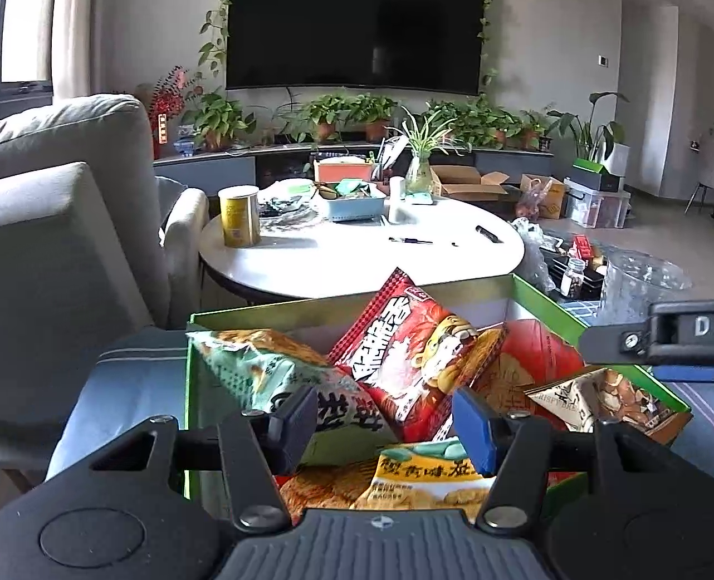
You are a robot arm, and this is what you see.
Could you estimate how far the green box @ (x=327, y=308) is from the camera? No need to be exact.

Approximately 0.3m

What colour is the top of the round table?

White

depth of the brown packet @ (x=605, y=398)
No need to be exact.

Approximately 0.2m

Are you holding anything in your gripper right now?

No, nothing is held

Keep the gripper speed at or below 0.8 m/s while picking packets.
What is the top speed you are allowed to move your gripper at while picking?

0.8 m/s

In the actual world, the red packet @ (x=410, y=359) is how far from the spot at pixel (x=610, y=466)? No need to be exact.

Approximately 0.2m

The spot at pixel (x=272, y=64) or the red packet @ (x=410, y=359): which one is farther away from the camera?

The spot at pixel (x=272, y=64)

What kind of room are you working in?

A living room

